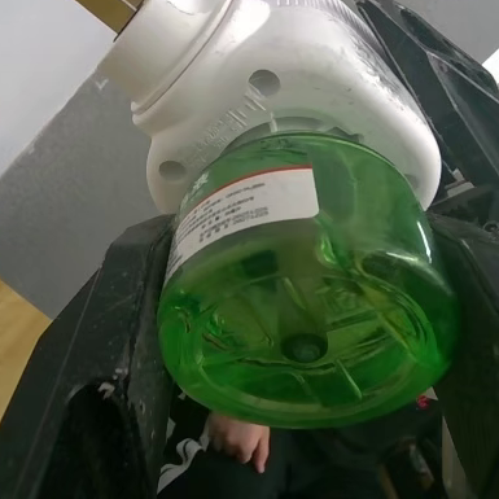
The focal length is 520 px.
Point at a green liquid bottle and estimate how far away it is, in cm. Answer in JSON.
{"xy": [309, 307], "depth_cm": 6.8}
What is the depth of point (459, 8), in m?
0.676
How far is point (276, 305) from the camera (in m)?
0.068
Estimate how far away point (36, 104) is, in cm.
56.8
